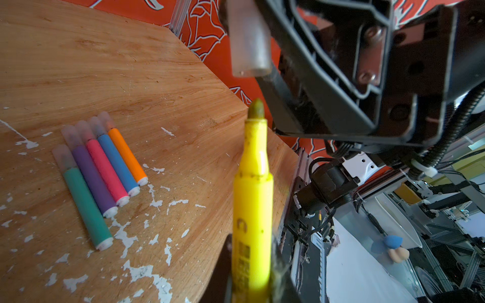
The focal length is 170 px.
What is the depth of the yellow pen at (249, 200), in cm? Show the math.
Actual span ≈ 1.4 cm
Edge pixels: (233, 200), (273, 201)
Apparent span = √((273 - 233)² + (201 - 200)²) = 40 px
Depth = focal length · actual span / apparent span = 170 · 1.4 / 40 = 5.9 cm
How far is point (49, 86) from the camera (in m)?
0.261
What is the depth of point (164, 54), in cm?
52.6
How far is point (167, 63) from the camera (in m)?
0.510
